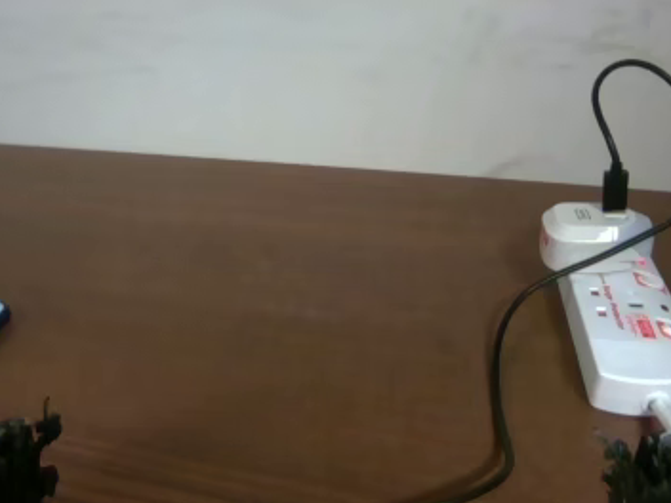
(1) distance camera the white wall @ (305, 20)
[A] 0.58 m
[B] 0.33 m
Solution: [A]
(2) The white adapter @ (586, 235) — depth?
[A] 0.41 m
[B] 0.77 m
Solution: [A]
(3) Guess how far the spot at (283, 191) is from the lens.
[A] 0.60 m
[B] 0.31 m
[C] 0.16 m
Solution: [A]
(4) What is the distance between the camera and the spot at (492, 427)?
[A] 0.34 m
[B] 1.41 m
[C] 2.87 m
[D] 0.69 m
Solution: [A]
